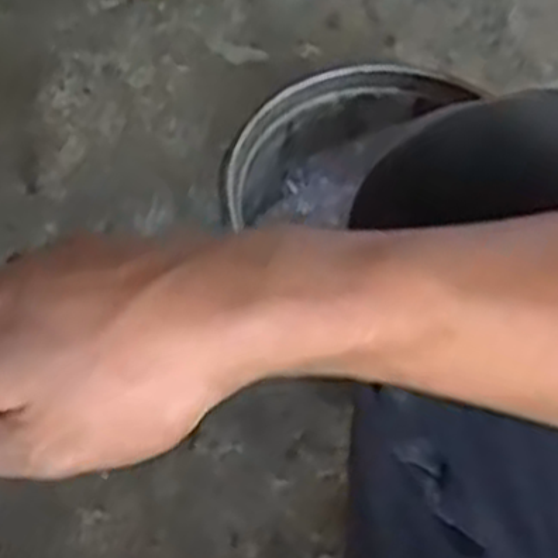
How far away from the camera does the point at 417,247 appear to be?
12.25 inches

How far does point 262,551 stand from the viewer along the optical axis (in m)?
0.751

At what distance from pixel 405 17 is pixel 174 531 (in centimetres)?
55.5

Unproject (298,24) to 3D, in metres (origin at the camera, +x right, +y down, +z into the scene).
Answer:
(0.015, -0.236, 1.032)

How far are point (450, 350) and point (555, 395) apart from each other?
3.7 cm

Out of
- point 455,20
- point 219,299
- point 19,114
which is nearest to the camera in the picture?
point 219,299

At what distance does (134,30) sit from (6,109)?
147 mm

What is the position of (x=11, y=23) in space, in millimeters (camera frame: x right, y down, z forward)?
(-258, -245, 1023)

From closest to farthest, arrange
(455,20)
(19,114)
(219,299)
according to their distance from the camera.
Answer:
(219,299) < (19,114) < (455,20)

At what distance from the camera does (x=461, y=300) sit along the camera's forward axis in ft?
0.986

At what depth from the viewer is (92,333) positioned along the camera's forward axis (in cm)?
29.3

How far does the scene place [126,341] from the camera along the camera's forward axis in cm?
29.3

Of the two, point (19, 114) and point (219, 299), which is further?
point (19, 114)

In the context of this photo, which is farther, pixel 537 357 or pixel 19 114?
pixel 19 114

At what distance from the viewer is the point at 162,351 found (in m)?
0.295

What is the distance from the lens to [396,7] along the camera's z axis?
1.055 metres

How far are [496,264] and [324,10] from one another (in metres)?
0.765

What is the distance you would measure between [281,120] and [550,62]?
32.9cm

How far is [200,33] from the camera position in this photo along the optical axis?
3.342 feet

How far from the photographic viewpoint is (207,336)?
0.294m

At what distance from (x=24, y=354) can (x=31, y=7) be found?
0.804 m

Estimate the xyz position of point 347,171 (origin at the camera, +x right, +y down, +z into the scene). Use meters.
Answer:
(0.053, -0.086, 0.880)
